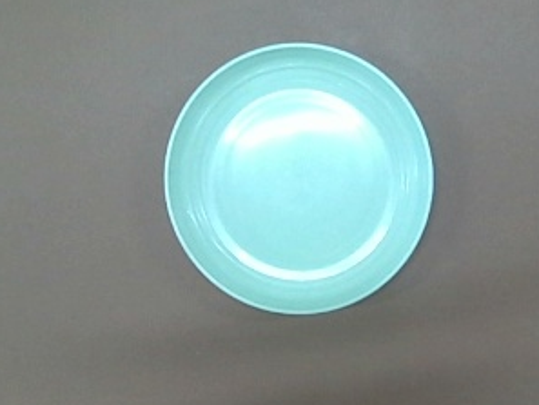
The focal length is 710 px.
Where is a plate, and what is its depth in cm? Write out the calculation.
Location: (298, 173)
Edge pixels: (299, 44), (299, 313)
Size in pixels = 313 − 44 = 269 px
Real size ≈ 19.6 cm
Depth = focal length × real size ÷ size in pixels = 710 × 19.6 ÷ 269 = 51.7 cm
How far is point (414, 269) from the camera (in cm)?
54.9
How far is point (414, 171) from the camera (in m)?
0.52
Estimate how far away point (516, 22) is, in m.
0.52
